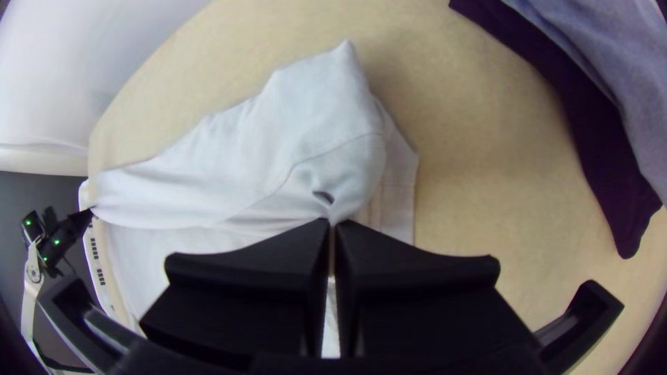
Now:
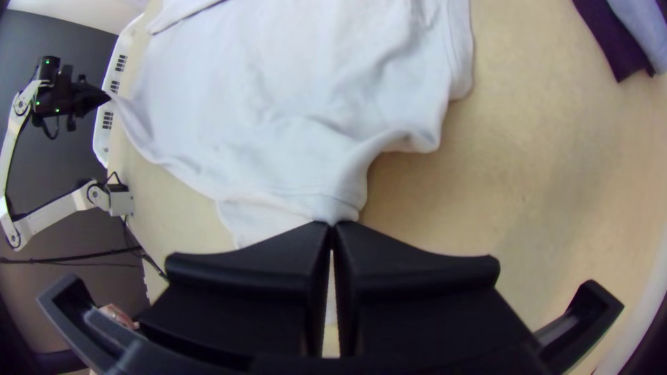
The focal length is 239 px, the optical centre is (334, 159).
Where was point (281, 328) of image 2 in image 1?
on the gripper
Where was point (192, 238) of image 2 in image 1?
out of view
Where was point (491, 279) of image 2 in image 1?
on the gripper
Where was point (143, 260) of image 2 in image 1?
out of view
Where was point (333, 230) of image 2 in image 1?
on the gripper
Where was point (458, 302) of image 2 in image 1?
on the gripper
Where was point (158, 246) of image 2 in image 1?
out of view
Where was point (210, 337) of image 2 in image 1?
on the gripper
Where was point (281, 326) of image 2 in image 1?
on the gripper
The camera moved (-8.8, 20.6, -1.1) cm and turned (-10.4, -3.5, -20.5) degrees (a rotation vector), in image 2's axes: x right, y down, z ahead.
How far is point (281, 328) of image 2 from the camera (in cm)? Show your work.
Match in image 1: it moves with the camera, so can't triangulate
Depth ~ 3.1 cm
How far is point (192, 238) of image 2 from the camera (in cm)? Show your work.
Match in image 1: out of view, so can't triangulate
Depth ~ 28.2 cm
